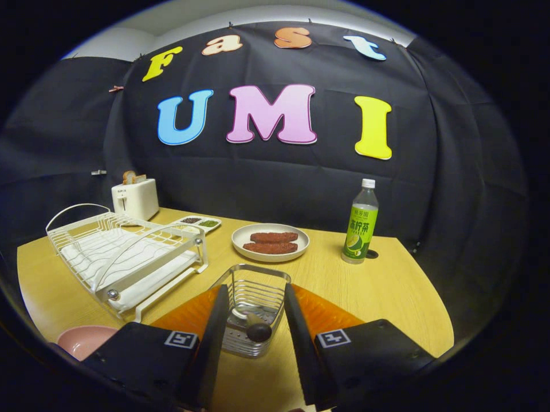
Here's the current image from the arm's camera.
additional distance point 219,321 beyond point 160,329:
29 mm
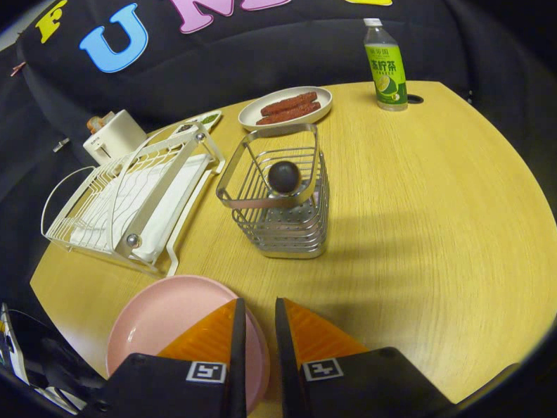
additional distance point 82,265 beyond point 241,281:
99 mm
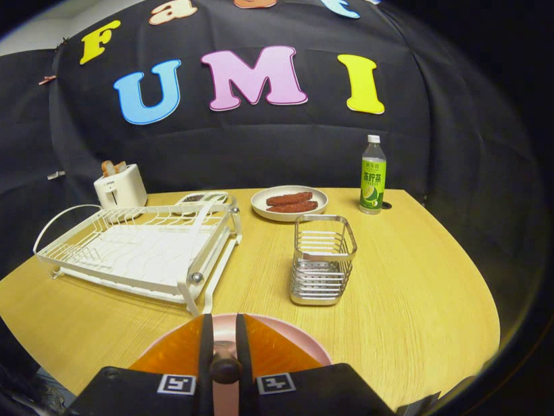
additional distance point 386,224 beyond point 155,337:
271 mm
